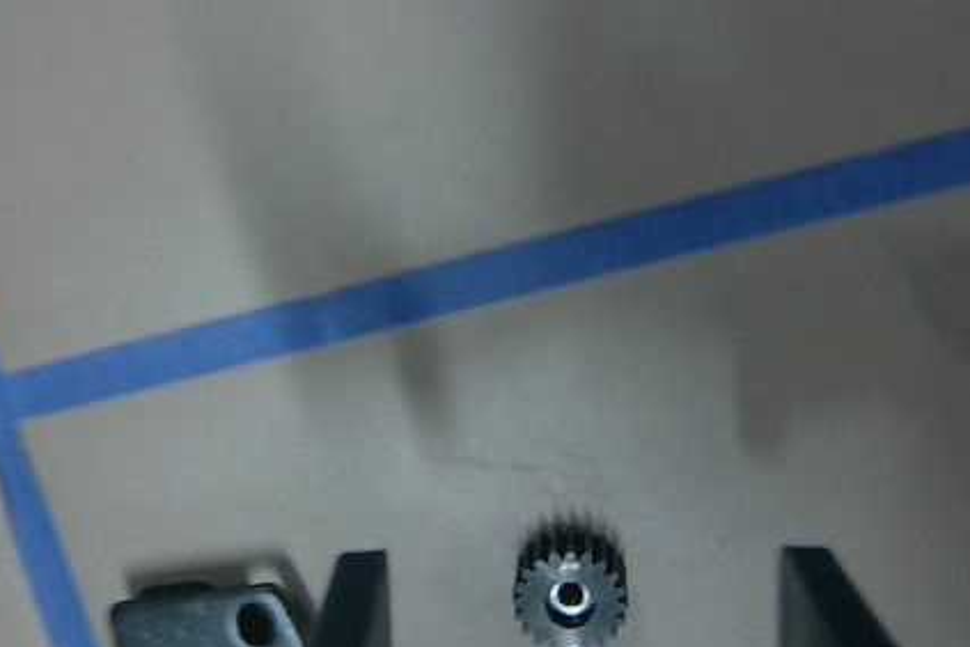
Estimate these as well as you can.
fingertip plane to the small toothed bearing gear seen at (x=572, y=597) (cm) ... 3.9
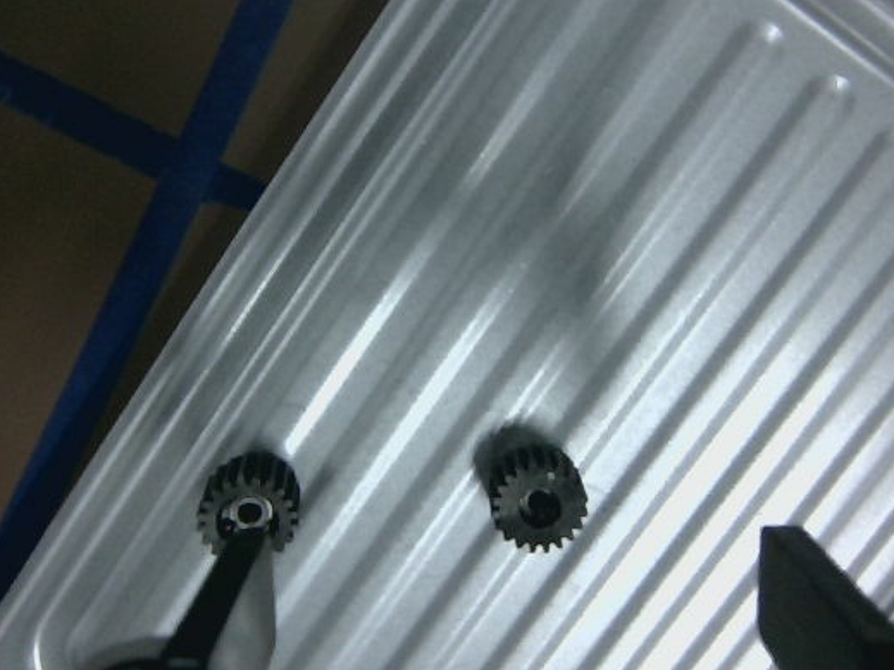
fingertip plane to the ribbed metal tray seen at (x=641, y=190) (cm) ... 2.6
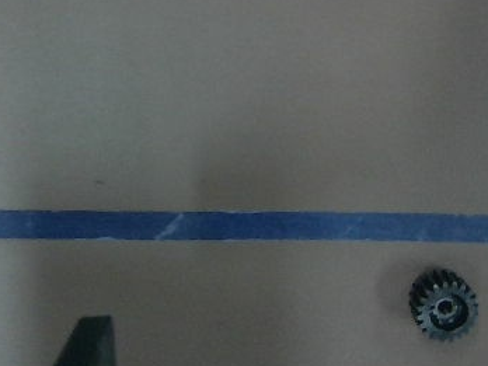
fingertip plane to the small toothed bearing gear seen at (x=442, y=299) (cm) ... 6.1
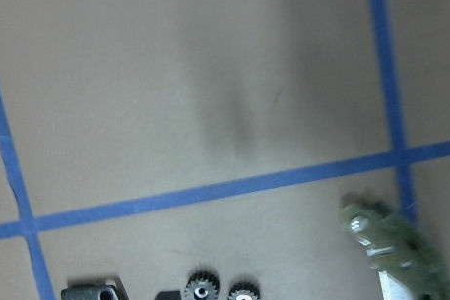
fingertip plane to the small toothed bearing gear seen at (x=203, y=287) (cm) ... 11.9
